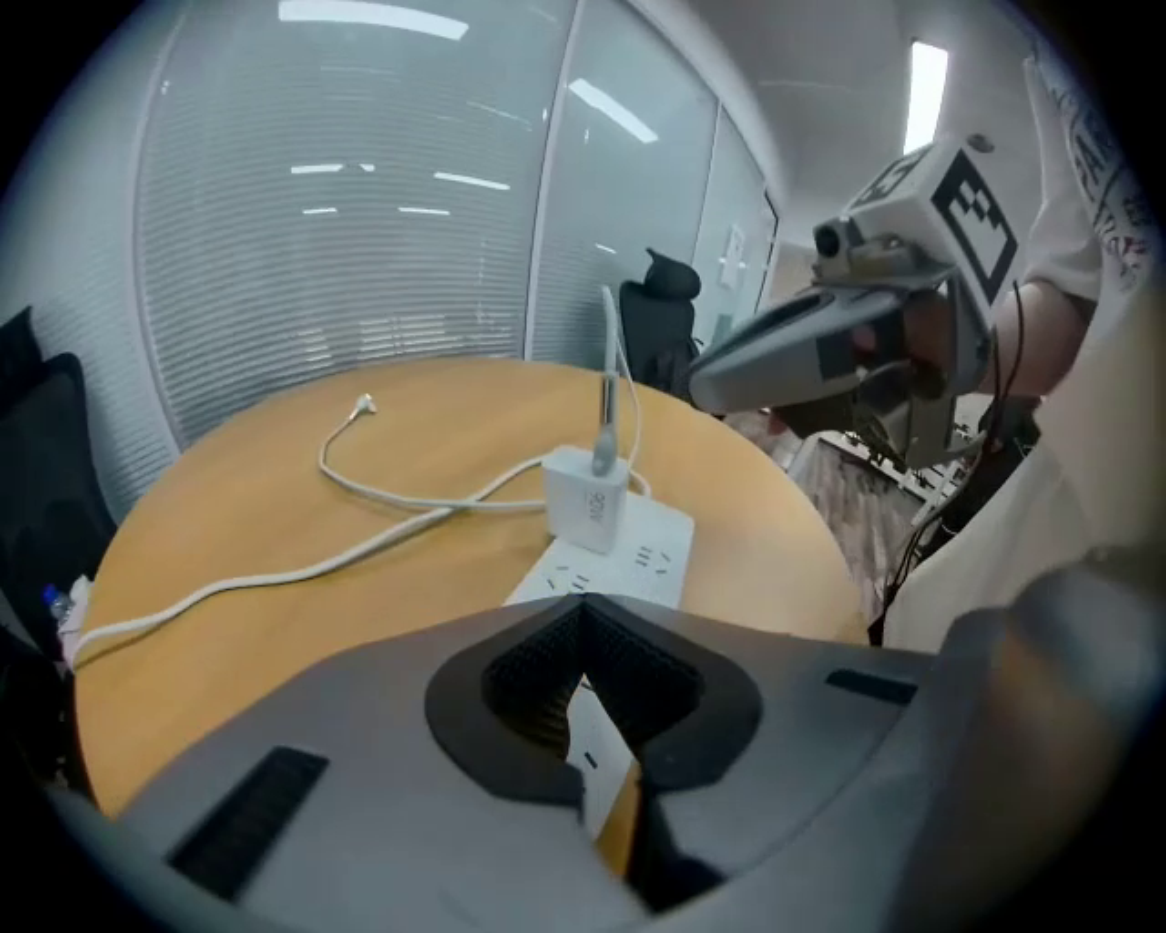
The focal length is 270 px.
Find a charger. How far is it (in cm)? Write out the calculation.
Pixel: (585, 503)
Edge pixels: (544, 488), (621, 508)
Apparent size = √((621 − 544)² + (508 − 488)²) = 80 px
True size ≈ 4.6 cm
Distance from the camera = focal length × true size / apparent size = 270 × 4.6 / 80 = 15.5 cm
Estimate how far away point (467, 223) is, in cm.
56.4
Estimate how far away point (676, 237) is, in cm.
112.1
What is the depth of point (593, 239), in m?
0.84
